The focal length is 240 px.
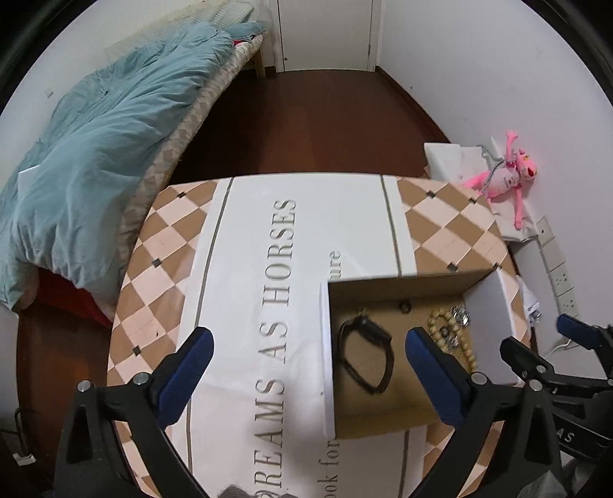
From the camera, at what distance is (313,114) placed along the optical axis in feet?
4.05

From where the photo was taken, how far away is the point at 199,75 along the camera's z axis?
492mm

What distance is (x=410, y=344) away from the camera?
103mm

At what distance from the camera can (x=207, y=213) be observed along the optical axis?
1.007 feet

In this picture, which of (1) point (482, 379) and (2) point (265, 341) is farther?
(2) point (265, 341)

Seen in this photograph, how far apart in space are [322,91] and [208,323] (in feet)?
5.84

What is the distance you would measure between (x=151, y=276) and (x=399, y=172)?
1.06 metres

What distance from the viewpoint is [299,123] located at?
117.8 centimetres

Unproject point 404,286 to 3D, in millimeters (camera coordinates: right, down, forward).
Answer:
(86, 24, 199)

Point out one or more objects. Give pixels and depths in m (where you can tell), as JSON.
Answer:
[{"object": "teal duvet", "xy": [95, 153]}, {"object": "wooden bead bracelet", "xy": [455, 344]}, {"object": "black band", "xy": [367, 356]}, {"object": "open cardboard box", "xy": [326, 344], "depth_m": 0.158}]

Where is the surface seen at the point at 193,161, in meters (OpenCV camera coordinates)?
(-0.608, -0.521, 1.059)

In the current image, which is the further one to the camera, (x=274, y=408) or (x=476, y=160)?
(x=476, y=160)

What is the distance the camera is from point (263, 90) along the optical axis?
146.9cm

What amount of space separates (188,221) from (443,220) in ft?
1.19

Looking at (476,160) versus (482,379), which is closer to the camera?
(482,379)

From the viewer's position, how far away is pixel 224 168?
1.02 m

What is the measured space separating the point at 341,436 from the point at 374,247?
0.21 metres

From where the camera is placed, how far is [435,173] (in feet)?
2.37
